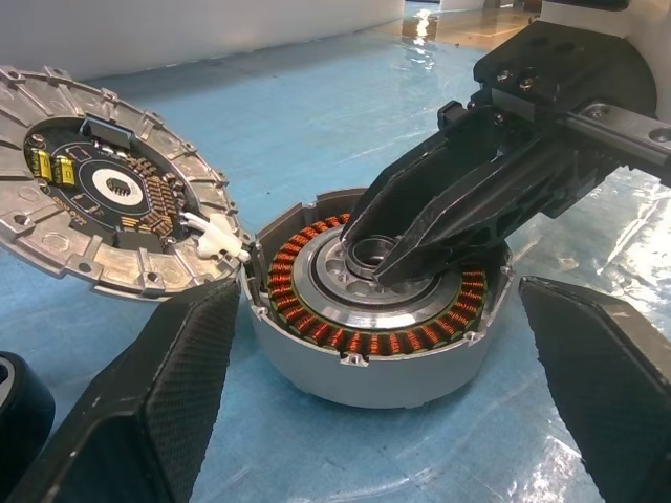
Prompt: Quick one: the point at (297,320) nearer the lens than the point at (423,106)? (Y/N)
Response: Y.

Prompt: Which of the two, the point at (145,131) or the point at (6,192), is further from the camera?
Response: The point at (145,131).

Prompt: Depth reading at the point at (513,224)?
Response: About 13.1 centimeters.

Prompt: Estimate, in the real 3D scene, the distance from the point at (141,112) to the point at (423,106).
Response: About 32.1 centimeters.

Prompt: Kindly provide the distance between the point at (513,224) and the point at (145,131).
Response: About 13.8 centimeters.

